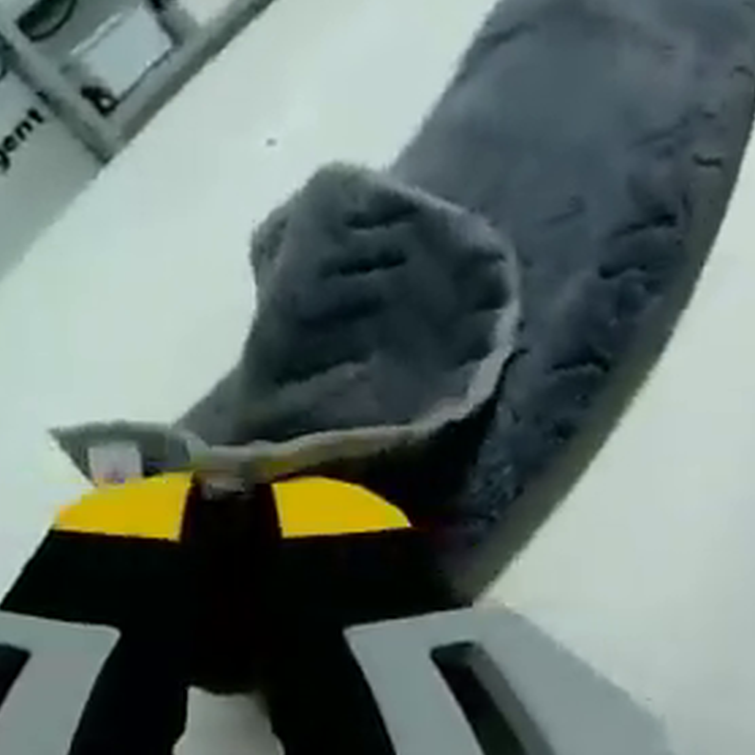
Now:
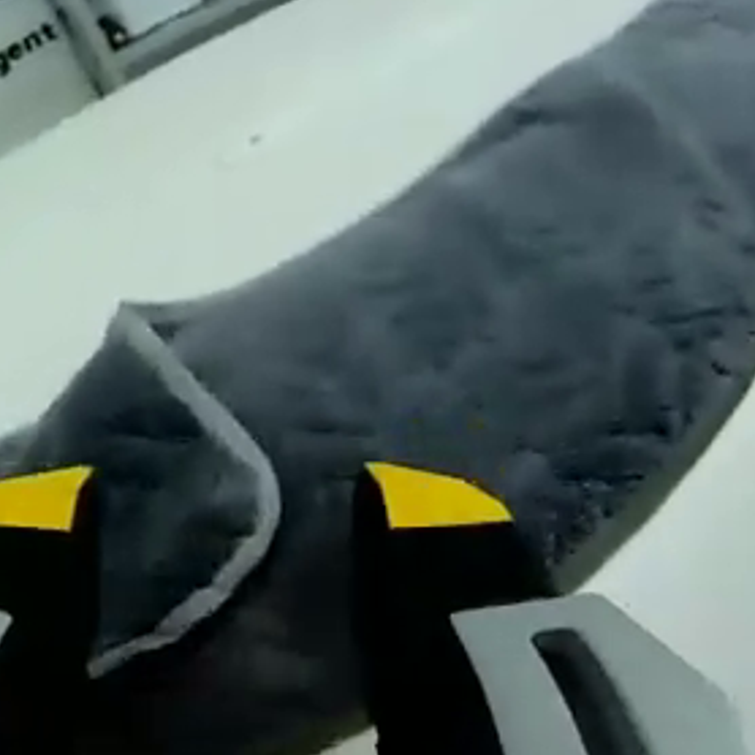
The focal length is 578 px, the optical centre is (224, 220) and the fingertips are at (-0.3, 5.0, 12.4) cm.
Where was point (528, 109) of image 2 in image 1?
[495, 33]
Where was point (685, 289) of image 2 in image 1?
[658, 115]
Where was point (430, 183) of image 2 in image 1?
[439, 115]
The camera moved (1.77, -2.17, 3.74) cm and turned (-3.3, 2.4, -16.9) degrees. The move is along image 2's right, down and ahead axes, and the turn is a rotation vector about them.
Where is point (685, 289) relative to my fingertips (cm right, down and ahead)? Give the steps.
In image 1: (658, 115)
Lens distortion: too large to triangulate
Estimated depth: about 13.2 cm
Right of the camera: about 13.9 cm
Down from the camera: about 2.1 cm
From the fingertips = (right, down, depth) - fingertips = (13.9, 2.1, 13.2) - (-0.3, 5.0, 12.4) = (14.2, -2.9, 0.8) cm
Between the fingers? no
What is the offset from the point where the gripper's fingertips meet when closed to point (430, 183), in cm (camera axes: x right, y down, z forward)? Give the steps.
In image 1: (439, 115)
Lens distortion: small
Without the rotation = (439, 115) rotated by (3.3, -2.4, 16.9) degrees = (440, 146)
Parallax in y = 146 - 183 = -37 px
Pixels from centre = 146 - 220 = -74 px
Depth = (focal length * move down - pixels from centre * move ahead) / parallax = (578 * (-2.17) - (-74) * 3.74) / (-37) = (-1254.26 - (-276.76)) / (-37) = -977.5 / (-37) = 26.4 cm
Right of the camera: about 9.8 cm
Down from the camera: about -1.8 cm
From the fingertips = (right, down, depth) - fingertips = (9.8, -1.8, 26.4) - (-0.3, 5.0, 12.4) = (10.1, -6.8, 14.0) cm
Between the fingers? no
